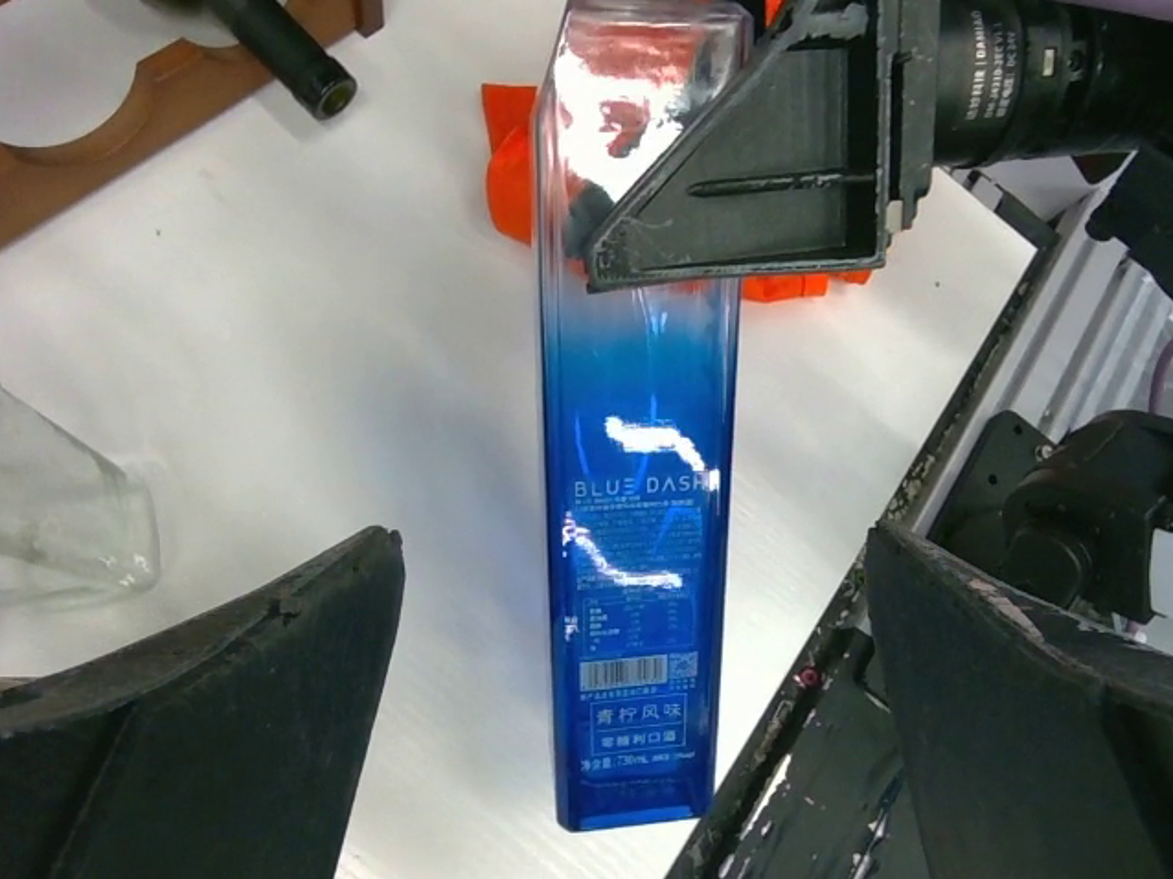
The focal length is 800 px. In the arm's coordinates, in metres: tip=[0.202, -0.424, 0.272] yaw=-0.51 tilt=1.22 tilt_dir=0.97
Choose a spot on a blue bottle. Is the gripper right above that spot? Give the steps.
Blue bottle: pixel (637, 344)
Spot straight below the gripper: (545, 616)
Error right in the picture ≈ 0.018 m
Error up in the picture ≈ 0.073 m
Picture right, in the arm's axes = (cos(yaw), sin(yaw)) = (cos(-0.51), sin(-0.51)) = (0.873, -0.488)
Picture up, in the arm's axes = (-sin(yaw), cos(yaw)) = (0.488, 0.873)
Move = error right × picture right + error up × picture up = 0.018 × (0.873, -0.488) + 0.073 × (0.488, 0.873) = (0.051, 0.055) m
Goal = tip + move = (0.202, -0.424) + (0.051, 0.055) = (0.253, -0.369) m
Distance to move = √(0.051² + 0.055²) = 0.075 m
Lined up (within 0.02 m)? 0.075 ≥ 0.02, so no
